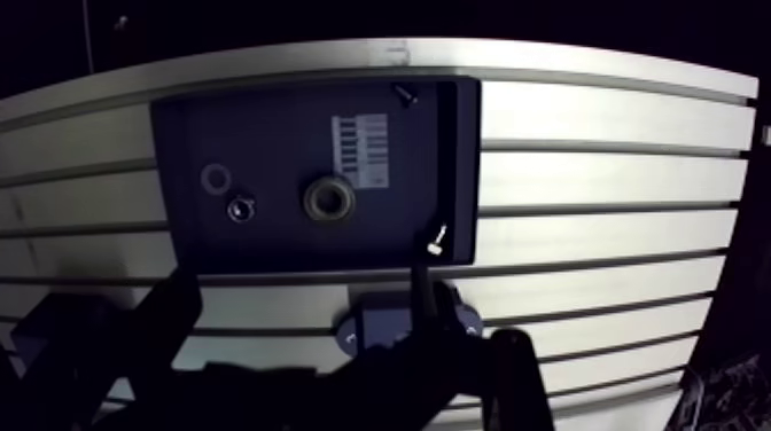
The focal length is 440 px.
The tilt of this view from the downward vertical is 22 degrees.
